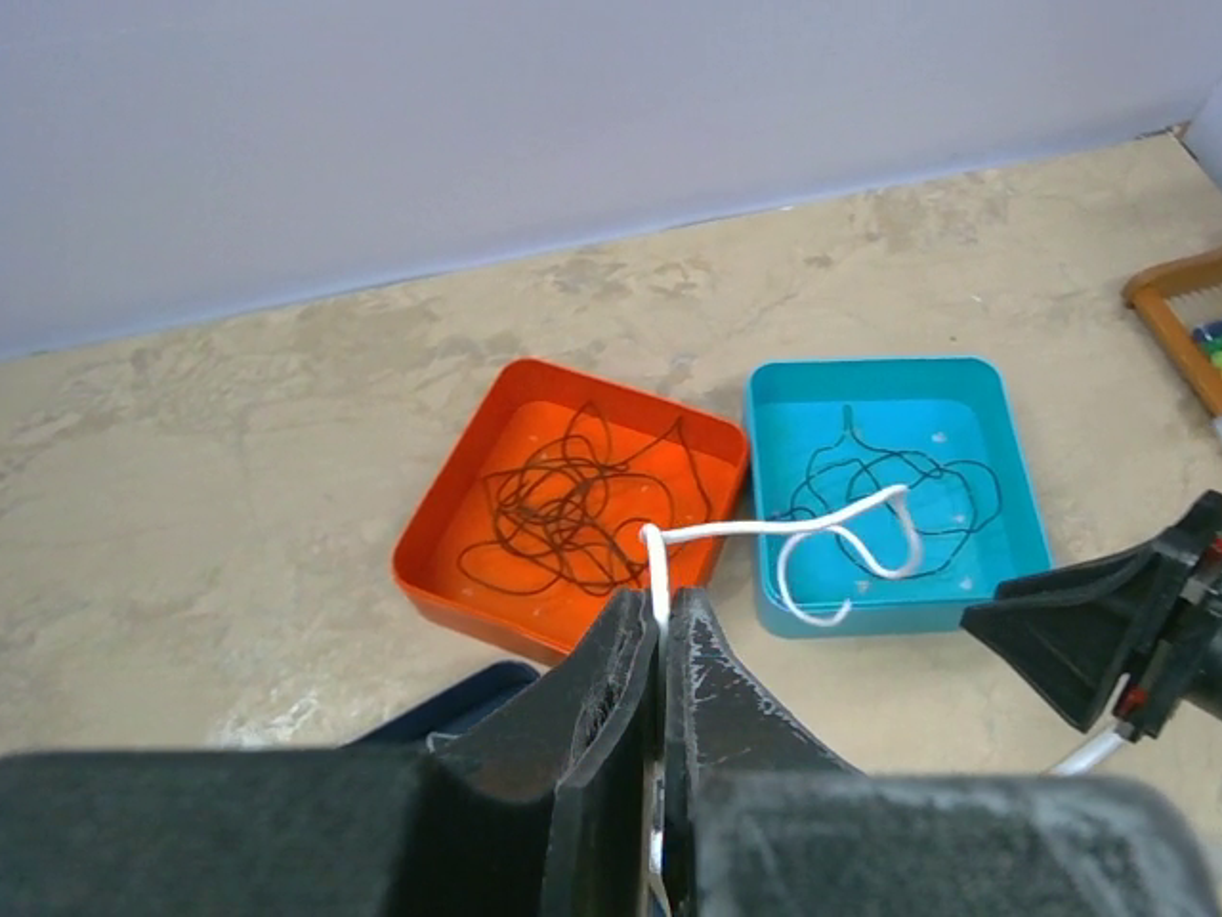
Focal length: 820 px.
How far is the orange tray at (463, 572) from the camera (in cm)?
54.8
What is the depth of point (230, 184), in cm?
57.5
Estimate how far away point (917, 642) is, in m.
0.547
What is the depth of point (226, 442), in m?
0.603
